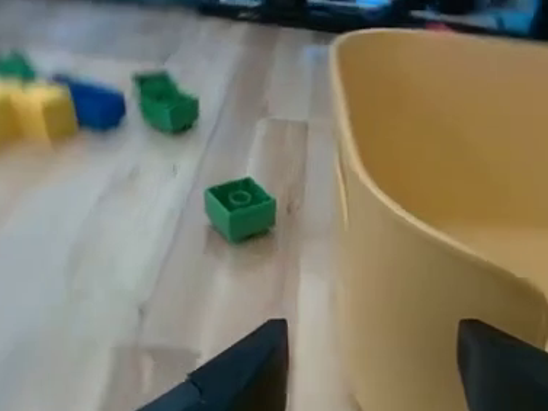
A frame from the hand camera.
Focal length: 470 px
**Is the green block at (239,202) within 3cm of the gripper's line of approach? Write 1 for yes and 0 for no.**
0

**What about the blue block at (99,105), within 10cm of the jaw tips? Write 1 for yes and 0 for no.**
0

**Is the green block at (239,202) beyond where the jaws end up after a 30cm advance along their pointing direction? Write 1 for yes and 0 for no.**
0

